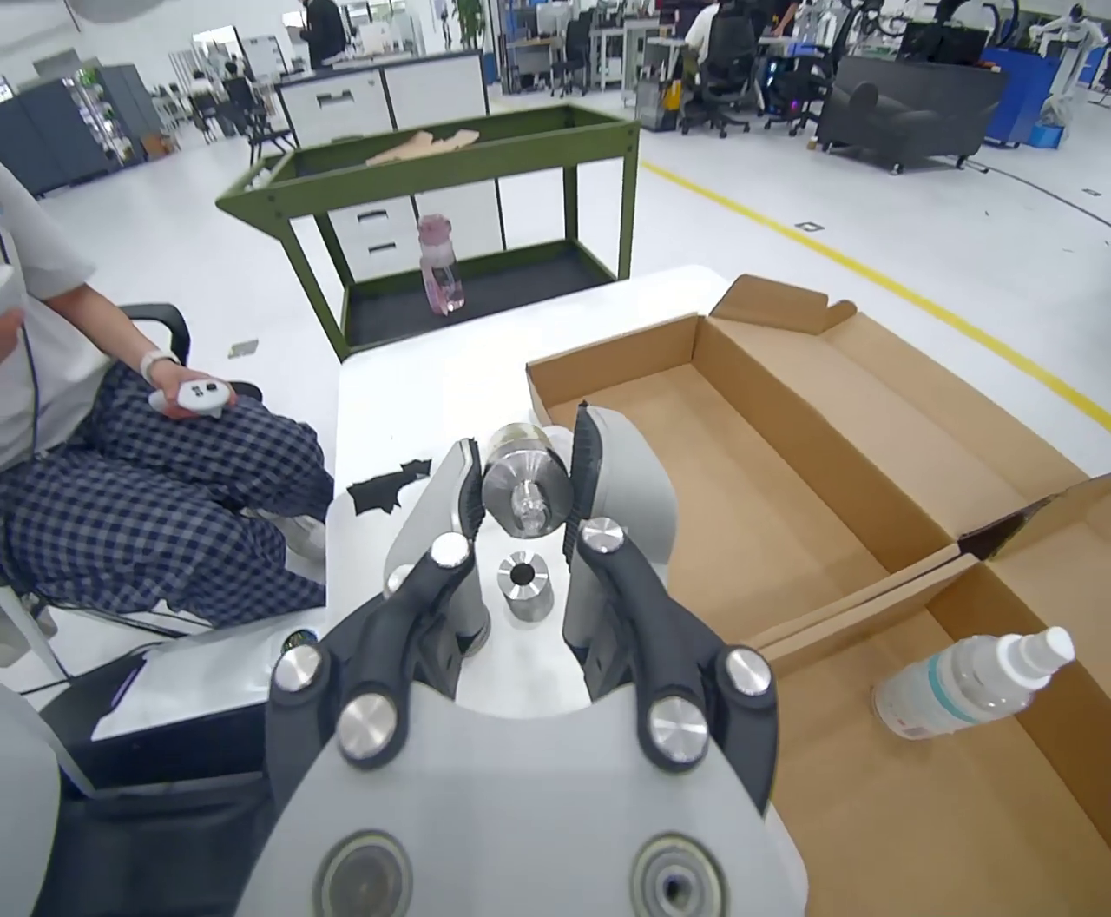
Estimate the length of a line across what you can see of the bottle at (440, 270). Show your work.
Actual span ≈ 22.4 cm
Endpoints: (430, 215), (448, 313)
Span in the image = √((448 − 430)² + (313 − 215)²) = 100 px
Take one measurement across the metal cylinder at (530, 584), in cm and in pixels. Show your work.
Actual span ≈ 3.5 cm
Endpoints: (505, 597), (549, 575)
Span in the image = √((549 − 505)² + (597 − 575)²) = 49 px
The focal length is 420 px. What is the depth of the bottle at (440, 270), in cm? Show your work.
Depth = focal length × actual span / span in the image = 420 × 22.4 / 100 = 94.1 cm
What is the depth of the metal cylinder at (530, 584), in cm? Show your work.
Depth = focal length × actual span / span in the image = 420 × 3.5 / 49 = 30.0 cm
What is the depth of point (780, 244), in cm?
197.9
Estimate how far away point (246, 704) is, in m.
0.512
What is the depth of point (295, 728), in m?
0.061
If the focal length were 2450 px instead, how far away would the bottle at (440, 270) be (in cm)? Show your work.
Depth = focal length × actual span / span in the image = 2450 × 22.4 / 100 = 548.8 cm
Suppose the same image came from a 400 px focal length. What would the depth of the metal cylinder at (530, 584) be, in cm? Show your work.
Depth = focal length × actual span / span in the image = 400 × 3.5 / 49 = 28.6 cm
